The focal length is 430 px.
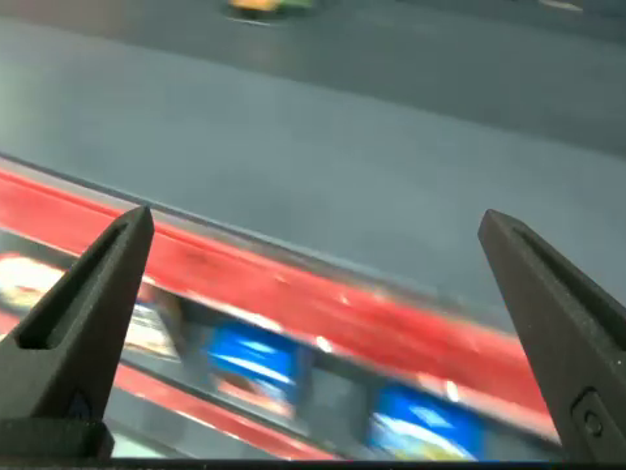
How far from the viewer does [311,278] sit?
22.1cm

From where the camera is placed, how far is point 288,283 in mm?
222

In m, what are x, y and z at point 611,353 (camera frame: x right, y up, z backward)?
(0.053, -0.021, -0.079)

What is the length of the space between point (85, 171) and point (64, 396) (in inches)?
8.45

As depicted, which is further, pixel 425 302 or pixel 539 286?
pixel 425 302

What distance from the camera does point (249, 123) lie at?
0.280 metres

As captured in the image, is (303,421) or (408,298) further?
(303,421)

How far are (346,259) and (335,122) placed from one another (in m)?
0.109

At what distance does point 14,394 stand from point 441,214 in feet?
0.745

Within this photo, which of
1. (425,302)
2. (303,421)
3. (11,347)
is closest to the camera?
(11,347)

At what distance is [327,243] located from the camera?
23.2cm

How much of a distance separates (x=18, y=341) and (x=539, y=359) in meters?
0.107

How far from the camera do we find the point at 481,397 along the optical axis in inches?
8.74

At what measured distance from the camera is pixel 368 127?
0.291 meters

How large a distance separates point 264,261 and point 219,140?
0.094 m

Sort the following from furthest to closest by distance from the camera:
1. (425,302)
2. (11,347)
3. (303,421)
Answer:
(303,421) → (425,302) → (11,347)

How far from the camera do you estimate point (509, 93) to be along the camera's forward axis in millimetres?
328

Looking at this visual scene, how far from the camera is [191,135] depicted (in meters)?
0.271

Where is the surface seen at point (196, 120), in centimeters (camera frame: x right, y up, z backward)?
(-7.8, 7.6, -27.9)

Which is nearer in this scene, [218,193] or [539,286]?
[539,286]

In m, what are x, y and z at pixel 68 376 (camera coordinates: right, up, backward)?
(-0.043, -0.025, -0.071)

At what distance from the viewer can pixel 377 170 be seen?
268 millimetres

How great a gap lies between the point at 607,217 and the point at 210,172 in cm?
23.7
